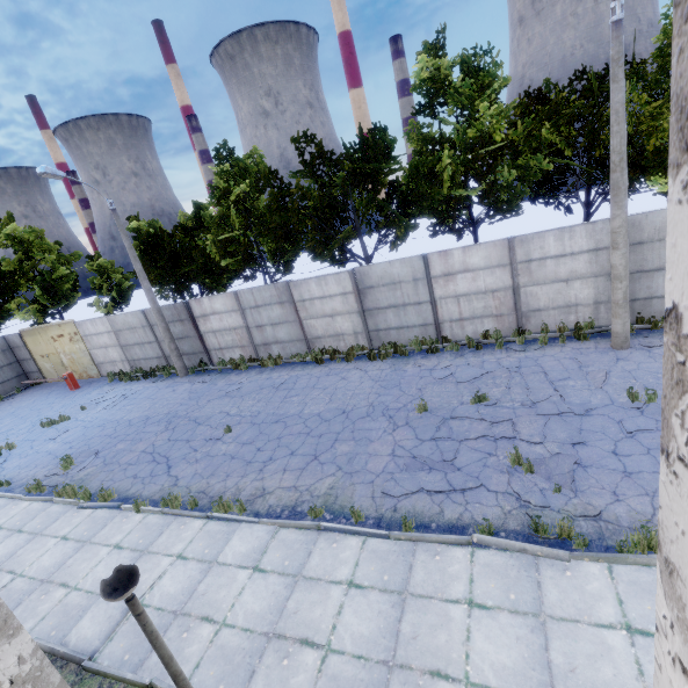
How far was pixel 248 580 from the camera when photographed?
7.08 metres

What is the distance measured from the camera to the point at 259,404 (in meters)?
14.2

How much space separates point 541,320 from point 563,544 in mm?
9234

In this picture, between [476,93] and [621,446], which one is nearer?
[621,446]

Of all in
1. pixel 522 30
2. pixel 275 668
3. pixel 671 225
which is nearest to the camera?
pixel 671 225

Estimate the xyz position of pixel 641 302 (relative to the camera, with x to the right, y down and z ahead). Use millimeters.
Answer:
(9950, -1410, 12129)

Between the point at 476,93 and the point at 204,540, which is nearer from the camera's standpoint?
the point at 204,540

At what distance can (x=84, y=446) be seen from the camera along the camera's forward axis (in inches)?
580

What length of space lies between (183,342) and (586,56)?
246ft

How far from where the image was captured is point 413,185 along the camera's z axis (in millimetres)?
14629

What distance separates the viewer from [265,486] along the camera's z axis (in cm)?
954

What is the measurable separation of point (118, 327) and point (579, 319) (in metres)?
22.6

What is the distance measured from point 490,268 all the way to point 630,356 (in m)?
5.15

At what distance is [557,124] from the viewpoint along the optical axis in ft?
43.6

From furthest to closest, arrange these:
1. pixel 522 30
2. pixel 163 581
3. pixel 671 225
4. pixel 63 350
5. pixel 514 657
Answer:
pixel 522 30 > pixel 63 350 > pixel 163 581 > pixel 514 657 > pixel 671 225

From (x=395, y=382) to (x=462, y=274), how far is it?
483 centimetres

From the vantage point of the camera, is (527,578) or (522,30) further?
(522,30)

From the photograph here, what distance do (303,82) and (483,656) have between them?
9597 centimetres

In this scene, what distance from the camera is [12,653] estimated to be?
4911 mm

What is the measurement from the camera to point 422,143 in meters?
15.1

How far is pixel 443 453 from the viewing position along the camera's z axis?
889 cm

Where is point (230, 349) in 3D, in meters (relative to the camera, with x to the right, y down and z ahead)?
(-5.81, 0.27, 19.25)

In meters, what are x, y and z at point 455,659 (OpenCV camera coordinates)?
(1.51, 4.26, 5.05)
